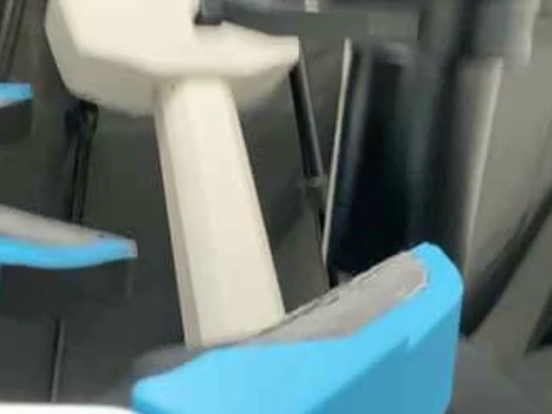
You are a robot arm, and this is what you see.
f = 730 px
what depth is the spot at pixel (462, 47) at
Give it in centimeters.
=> 18.7
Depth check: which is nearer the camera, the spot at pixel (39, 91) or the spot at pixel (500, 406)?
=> spot at pixel (500, 406)
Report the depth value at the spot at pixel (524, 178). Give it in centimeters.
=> 86.3
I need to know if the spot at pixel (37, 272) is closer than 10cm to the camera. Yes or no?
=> No
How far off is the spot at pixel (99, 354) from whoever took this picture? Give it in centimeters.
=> 96.9
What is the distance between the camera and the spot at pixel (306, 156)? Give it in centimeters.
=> 69.8
